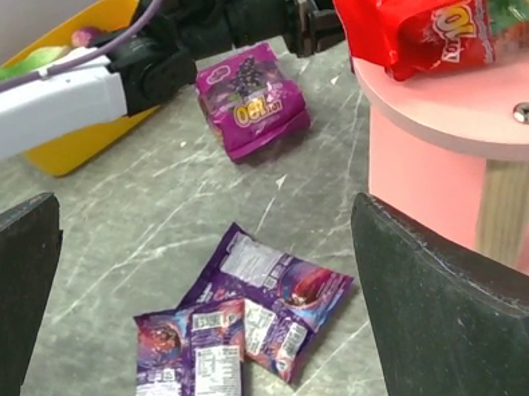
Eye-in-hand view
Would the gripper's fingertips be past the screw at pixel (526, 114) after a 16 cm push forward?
yes
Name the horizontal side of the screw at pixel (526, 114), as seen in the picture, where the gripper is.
left
